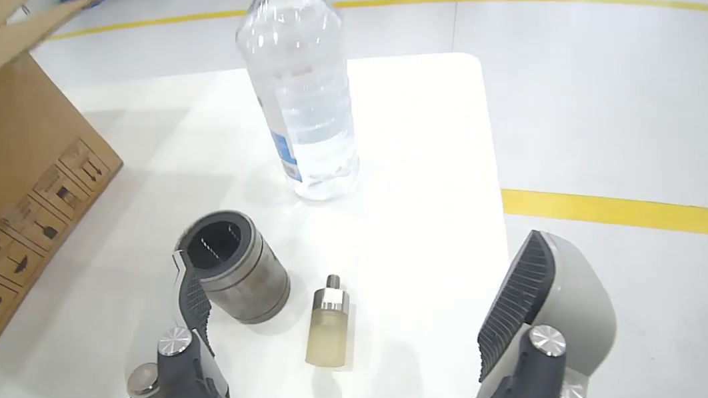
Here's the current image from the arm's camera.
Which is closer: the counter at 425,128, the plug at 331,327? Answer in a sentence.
Weighing the counter at 425,128 against the plug at 331,327 for camera distance, the nearer is the plug.

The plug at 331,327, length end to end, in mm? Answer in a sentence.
Along its longest axis, the plug at 331,327 measures 58 millimeters.

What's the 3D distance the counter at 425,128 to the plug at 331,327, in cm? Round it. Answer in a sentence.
The vector from the counter at 425,128 to the plug at 331,327 has a length of 22 centimeters.

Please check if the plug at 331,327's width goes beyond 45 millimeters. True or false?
false

